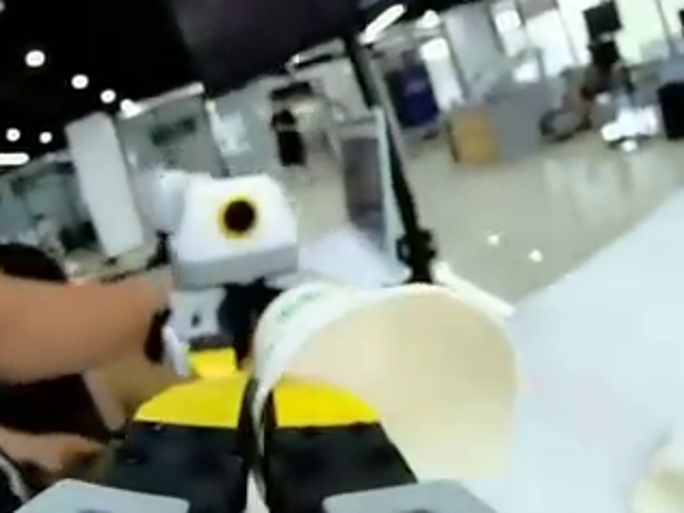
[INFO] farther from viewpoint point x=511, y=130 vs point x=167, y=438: point x=511, y=130
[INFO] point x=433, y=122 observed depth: 5.70 m
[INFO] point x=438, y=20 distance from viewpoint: 5.29 m
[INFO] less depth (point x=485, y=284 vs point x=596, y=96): point x=485, y=284
